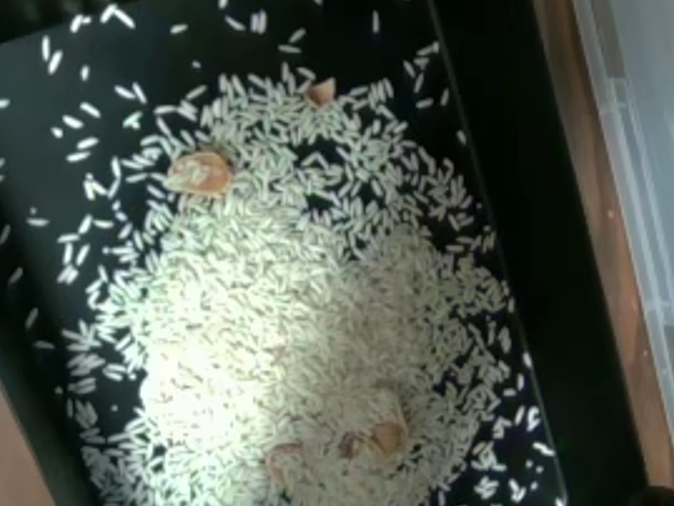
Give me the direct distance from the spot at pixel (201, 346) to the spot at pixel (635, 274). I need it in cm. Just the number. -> 18.1
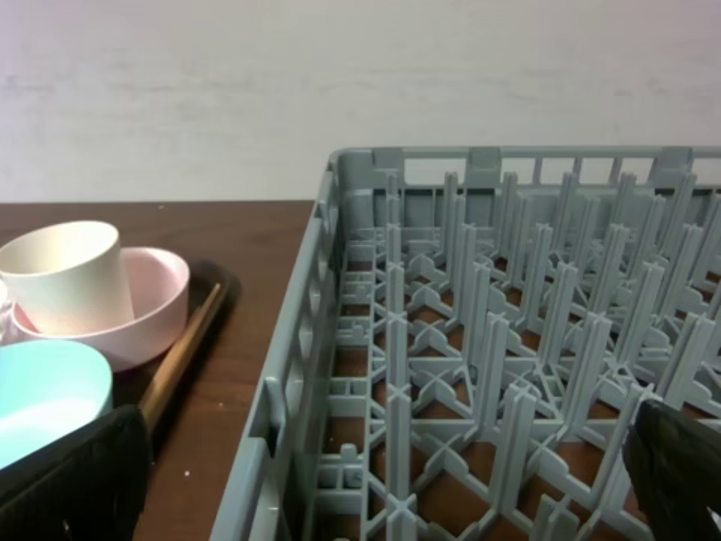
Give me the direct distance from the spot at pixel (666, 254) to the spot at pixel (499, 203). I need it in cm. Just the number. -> 16.7
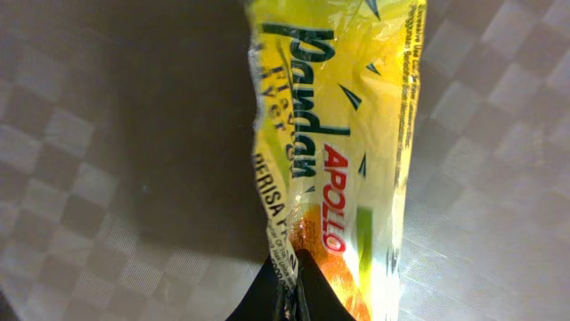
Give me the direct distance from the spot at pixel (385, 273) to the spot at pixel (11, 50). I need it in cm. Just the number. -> 12.3
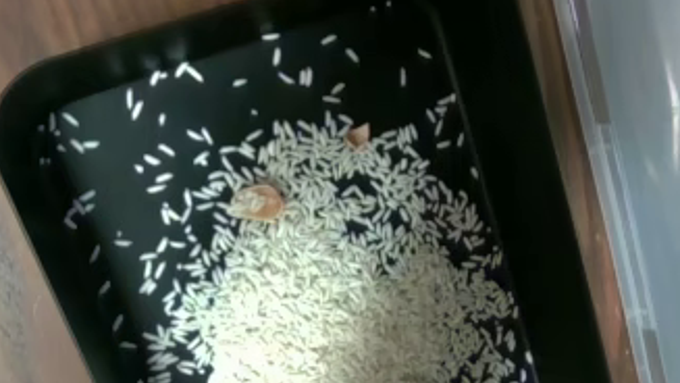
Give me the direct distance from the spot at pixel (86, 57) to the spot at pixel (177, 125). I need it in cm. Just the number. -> 4.6
